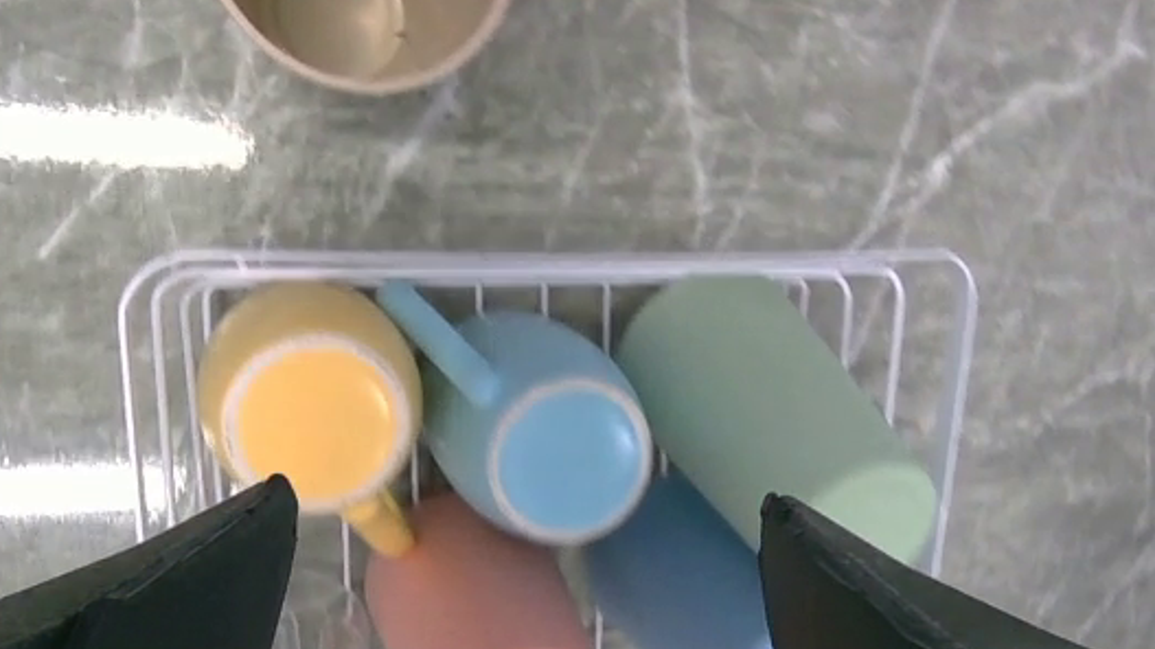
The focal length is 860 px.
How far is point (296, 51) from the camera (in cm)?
34.6
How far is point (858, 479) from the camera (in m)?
0.274
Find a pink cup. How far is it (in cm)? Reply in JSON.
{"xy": [472, 610], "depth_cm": 29.6}
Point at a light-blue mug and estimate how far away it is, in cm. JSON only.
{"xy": [535, 433], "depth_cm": 28.2}
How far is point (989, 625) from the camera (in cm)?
8.9
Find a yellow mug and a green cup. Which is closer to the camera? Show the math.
Yellow mug: pixel (307, 373), depth ≈ 25.7 cm
Green cup: pixel (755, 411), depth ≈ 30.4 cm
Compare the depths: 25.7 < 30.4
Answer: yellow mug
